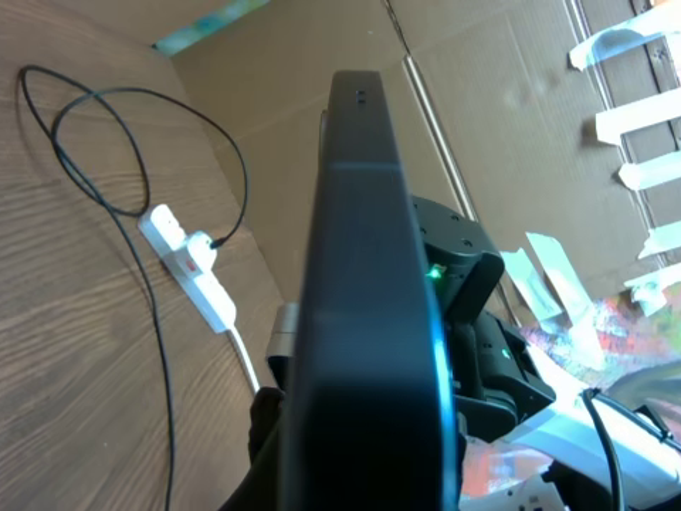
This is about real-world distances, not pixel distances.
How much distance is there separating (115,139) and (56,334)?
32.7 centimetres

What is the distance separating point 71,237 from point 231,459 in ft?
1.126

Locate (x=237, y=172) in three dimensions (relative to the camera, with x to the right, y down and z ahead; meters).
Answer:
(-0.222, -0.179, 0.986)

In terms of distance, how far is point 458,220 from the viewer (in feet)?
0.889

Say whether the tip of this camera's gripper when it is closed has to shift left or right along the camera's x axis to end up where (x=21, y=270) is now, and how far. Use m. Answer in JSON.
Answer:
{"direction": "left", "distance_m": 0.284}

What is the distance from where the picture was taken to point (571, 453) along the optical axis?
1.143 ft

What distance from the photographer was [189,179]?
31.78 inches

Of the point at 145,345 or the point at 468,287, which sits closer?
the point at 468,287

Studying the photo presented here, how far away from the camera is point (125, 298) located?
1.717 feet

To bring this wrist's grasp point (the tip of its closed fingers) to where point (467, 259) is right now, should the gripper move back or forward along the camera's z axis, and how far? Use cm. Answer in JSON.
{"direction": "forward", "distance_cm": 14.6}

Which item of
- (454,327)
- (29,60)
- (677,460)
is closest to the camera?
(454,327)

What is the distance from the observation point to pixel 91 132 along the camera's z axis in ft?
1.918

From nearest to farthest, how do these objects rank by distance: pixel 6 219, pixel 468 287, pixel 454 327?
pixel 468 287 < pixel 454 327 < pixel 6 219

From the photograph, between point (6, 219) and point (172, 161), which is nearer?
point (6, 219)

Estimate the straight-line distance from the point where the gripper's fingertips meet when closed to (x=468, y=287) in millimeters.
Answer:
182

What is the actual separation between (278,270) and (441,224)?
2.574ft

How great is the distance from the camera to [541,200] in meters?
0.930

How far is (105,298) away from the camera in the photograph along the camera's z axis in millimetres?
493

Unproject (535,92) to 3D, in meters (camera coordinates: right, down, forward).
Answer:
(0.370, -0.309, 0.886)

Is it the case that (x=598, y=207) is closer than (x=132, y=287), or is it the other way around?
(x=132, y=287)

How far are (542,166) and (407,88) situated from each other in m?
0.305

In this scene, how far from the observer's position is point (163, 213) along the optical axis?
24.65 inches

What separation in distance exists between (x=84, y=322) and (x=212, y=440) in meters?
0.228

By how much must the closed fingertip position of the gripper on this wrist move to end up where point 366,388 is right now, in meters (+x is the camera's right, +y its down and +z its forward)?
(0.007, -0.020, -0.048)

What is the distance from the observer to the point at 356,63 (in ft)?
2.955

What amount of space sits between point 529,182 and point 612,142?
0.536 ft

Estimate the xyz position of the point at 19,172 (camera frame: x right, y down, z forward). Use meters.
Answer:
(-0.320, -0.083, 0.444)
